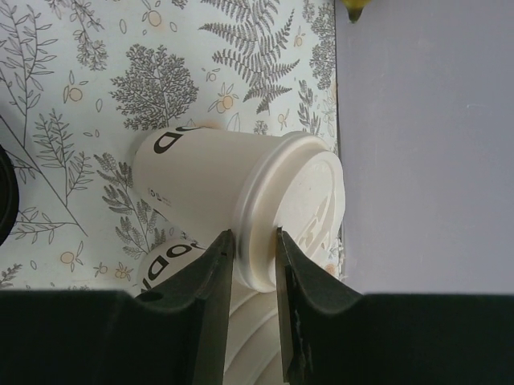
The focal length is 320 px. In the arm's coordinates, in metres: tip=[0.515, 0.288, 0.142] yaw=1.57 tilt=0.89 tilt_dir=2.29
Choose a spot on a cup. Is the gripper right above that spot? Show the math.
Cup: at (213, 180)
Going straight down, the gripper lands at: (254, 236)
Error right in the image ≈ -0.005 m
Error up in the image ≈ 0.023 m
Image right, in the arm's axes = (cos(yaw), sin(yaw)) = (cos(1.57), sin(1.57)) = (0.001, 1.000)
Image up, in the arm's axes = (-sin(yaw), cos(yaw)) = (-1.000, 0.001)
Move = error right × image right + error up × image up = -0.005 × (0.001, 1.000) + 0.023 × (-1.000, 0.001) = (-0.023, -0.005) m
New position = tip + move = (0.515, 0.288) + (-0.023, -0.005) = (0.492, 0.283) m
Length of the move = √((-0.023)² + (-0.005)²) = 0.024 m
Lined up (within 0.02 m)? 0.024 ≥ 0.02, so no
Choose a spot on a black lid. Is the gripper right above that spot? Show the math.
Black lid: at (10, 196)
Going straight down, the gripper lands at: (254, 236)
Error right in the image ≈ -0.081 m
Error up in the image ≈ 0.015 m
Image right, in the arm's axes = (cos(yaw), sin(yaw)) = (cos(1.57), sin(1.57)) = (0.001, 1.000)
Image up, in the arm's axes = (-sin(yaw), cos(yaw)) = (-1.000, 0.001)
Move = error right × image right + error up × image up = -0.081 × (0.001, 1.000) + 0.015 × (-1.000, 0.001) = (-0.015, -0.081) m
New position = tip + move = (0.515, 0.288) + (-0.015, -0.081) = (0.500, 0.207) m
Length of the move = √((-0.015)² + (-0.081)²) = 0.082 m
Lined up (within 0.02 m)? 0.082 ≥ 0.02, so no
